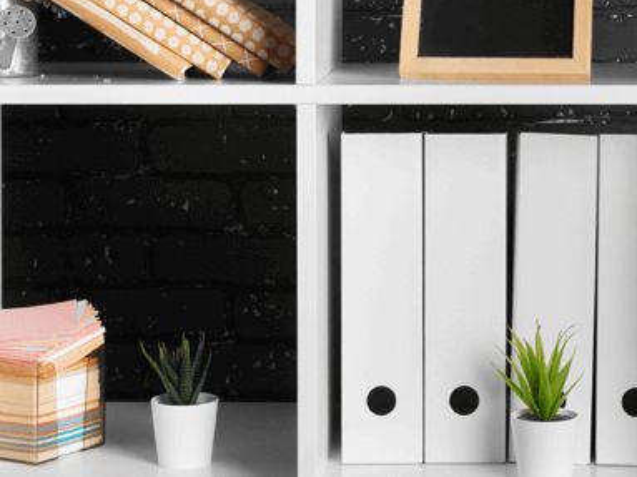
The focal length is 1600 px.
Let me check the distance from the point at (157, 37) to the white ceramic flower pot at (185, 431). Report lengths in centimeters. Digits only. 39.0
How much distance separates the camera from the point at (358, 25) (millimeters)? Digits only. 1925
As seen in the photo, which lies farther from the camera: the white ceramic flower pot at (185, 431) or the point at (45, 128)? point at (45, 128)
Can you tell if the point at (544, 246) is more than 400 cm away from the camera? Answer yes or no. No
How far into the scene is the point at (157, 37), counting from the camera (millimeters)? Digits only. 1571
